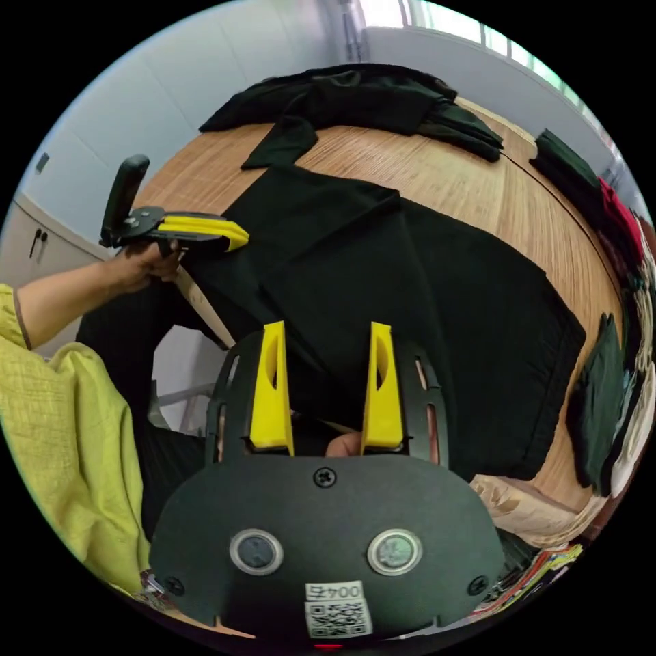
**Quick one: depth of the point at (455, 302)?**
Roughly 20.7 centimetres

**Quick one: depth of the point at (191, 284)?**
Roughly 34.0 centimetres

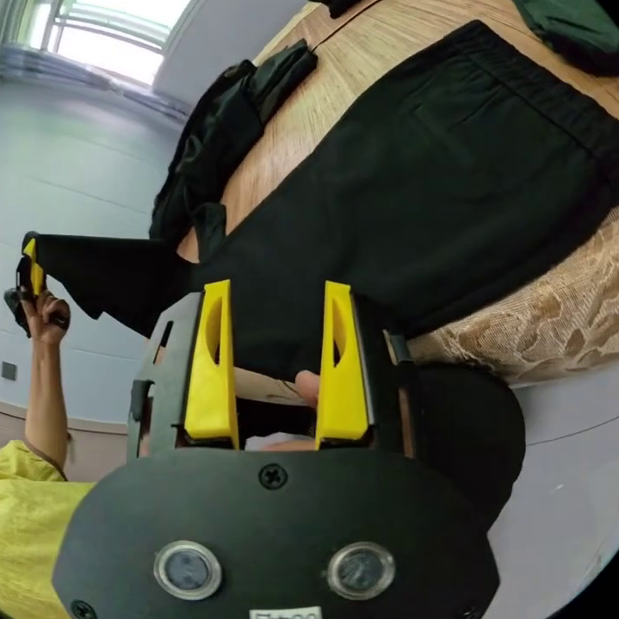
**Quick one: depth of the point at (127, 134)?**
Roughly 149.7 centimetres

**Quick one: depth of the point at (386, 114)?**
Roughly 23.4 centimetres

